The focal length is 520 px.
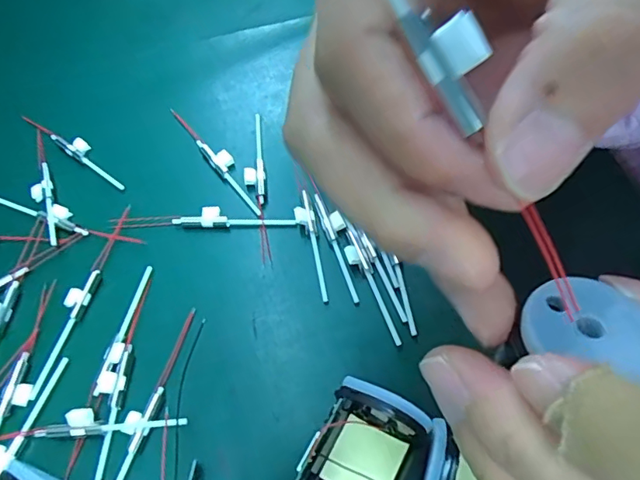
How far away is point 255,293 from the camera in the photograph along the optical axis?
0.234 meters

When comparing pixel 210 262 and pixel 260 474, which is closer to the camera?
pixel 260 474

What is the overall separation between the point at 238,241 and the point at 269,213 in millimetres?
20

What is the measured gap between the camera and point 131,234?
0.252 meters

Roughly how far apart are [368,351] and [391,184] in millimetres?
132

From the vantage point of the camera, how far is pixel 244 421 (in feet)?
0.674

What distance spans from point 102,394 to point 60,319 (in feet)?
0.147

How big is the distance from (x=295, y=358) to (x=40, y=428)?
0.104m

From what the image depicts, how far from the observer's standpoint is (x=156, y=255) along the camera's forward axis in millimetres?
247

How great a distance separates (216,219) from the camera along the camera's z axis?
0.822 feet

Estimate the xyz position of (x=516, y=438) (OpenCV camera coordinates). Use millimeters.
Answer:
(33, 33, 87)

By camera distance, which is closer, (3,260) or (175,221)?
(175,221)

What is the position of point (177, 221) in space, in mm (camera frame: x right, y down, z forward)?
(-70, -9, 252)

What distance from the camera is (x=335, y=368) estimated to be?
215 millimetres

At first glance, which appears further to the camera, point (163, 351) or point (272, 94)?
point (272, 94)

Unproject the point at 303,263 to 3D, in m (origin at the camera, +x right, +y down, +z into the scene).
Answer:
(-0.008, 0.011, 0.241)

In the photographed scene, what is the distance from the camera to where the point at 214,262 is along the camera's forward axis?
0.802ft

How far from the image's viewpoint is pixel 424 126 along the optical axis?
0.290 feet

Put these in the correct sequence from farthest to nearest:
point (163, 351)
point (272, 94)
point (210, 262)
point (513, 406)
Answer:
point (272, 94)
point (210, 262)
point (163, 351)
point (513, 406)

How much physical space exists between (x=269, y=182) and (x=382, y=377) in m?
0.113

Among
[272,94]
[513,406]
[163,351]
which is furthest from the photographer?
[272,94]

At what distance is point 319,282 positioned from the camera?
234mm

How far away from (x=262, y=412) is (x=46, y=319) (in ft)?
0.355
